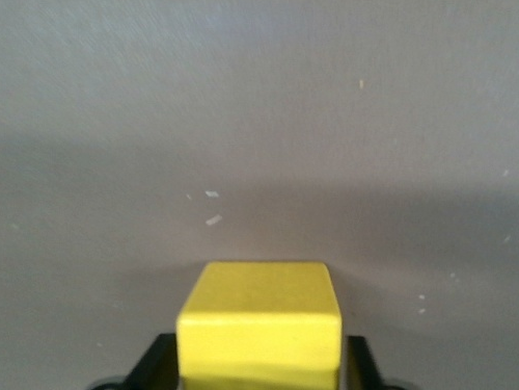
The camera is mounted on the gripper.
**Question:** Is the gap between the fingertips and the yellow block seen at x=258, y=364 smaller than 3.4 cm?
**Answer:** No.

